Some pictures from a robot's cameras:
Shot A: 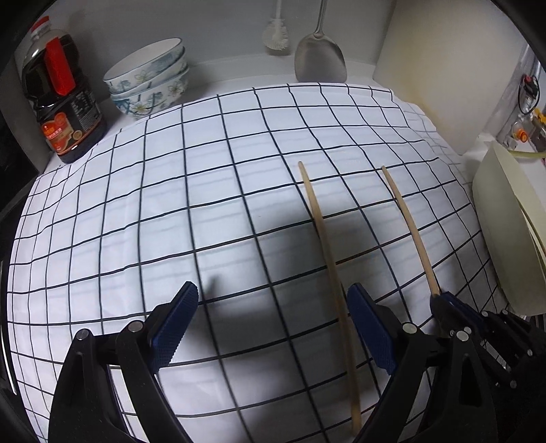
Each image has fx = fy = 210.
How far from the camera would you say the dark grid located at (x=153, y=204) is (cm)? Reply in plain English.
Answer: Looking through the camera, the dark grid located at (x=153, y=204) is about 16.5 cm away.
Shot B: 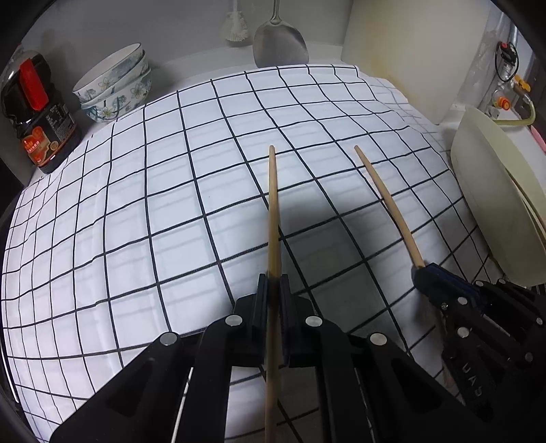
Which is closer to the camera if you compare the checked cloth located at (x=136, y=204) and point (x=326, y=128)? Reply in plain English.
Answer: Looking at the checked cloth located at (x=136, y=204) and point (x=326, y=128), the camera sits closer to the checked cloth located at (x=136, y=204).
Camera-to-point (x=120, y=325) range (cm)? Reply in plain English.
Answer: The scene depth at point (x=120, y=325) is 10.8 cm.
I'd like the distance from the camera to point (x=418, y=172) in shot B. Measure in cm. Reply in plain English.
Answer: In camera coordinates, point (x=418, y=172) in shot B has a depth of 18.5 cm.
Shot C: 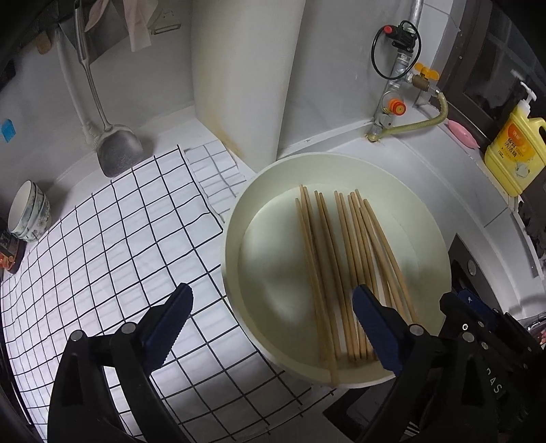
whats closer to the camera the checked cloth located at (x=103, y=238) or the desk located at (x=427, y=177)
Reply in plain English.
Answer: From the camera's viewpoint, the closer of the checked cloth located at (x=103, y=238) and the desk located at (x=427, y=177) is the checked cloth.
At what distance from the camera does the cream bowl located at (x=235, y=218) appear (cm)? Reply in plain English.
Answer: The scene depth at the cream bowl located at (x=235, y=218) is 22.4 cm.
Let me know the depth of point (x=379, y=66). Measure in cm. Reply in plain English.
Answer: Along the camera's viewing axis, point (x=379, y=66) is 27.2 cm out.
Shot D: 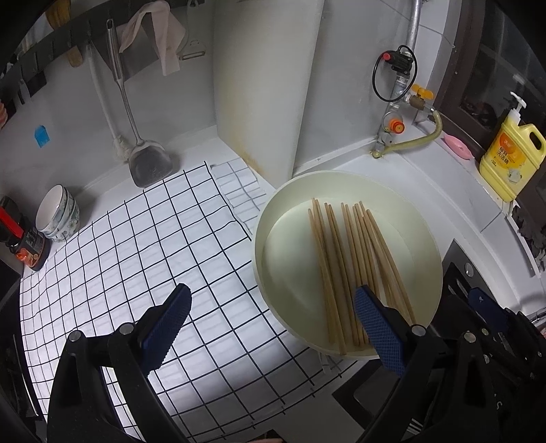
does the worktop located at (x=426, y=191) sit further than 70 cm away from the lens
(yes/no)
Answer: No.
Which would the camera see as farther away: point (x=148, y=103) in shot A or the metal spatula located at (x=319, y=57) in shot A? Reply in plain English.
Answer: For point (x=148, y=103) in shot A versus the metal spatula located at (x=319, y=57) in shot A, the deeper object is the metal spatula located at (x=319, y=57) in shot A.
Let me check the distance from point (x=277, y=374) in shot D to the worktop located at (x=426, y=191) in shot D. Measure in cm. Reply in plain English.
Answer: The estimated distance from the worktop located at (x=426, y=191) in shot D to point (x=277, y=374) in shot D is 53.5 cm.
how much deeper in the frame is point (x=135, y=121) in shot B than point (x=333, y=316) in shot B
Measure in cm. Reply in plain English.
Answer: The distance from the camera to point (x=135, y=121) in shot B minus the distance to point (x=333, y=316) in shot B comes out to 7.1 cm.
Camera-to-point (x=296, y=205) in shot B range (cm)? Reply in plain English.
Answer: From where the picture was taken, point (x=296, y=205) in shot B is about 15.8 cm away.
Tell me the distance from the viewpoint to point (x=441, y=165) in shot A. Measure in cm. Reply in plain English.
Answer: The camera is separated from point (x=441, y=165) in shot A by 21.3 cm.
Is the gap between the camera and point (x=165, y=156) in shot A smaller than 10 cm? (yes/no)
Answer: No.
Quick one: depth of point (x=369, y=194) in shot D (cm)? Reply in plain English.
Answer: The distance from the camera to point (x=369, y=194) in shot D is 34.9 cm.
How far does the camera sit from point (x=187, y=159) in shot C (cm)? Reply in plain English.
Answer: Point (x=187, y=159) in shot C lies at roughly 33.5 cm from the camera.
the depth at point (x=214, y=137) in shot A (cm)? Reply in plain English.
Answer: The distance between the lens and point (x=214, y=137) in shot A is 20.5 cm.
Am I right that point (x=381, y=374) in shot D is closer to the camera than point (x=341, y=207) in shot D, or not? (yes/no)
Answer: Yes.
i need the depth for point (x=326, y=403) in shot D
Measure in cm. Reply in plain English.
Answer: The distance from the camera to point (x=326, y=403) in shot D is 20.5 cm.
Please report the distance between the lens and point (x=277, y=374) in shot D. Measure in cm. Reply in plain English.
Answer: The scene depth at point (x=277, y=374) in shot D is 22.9 cm.
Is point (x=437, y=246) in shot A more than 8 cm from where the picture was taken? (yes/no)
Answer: Yes.
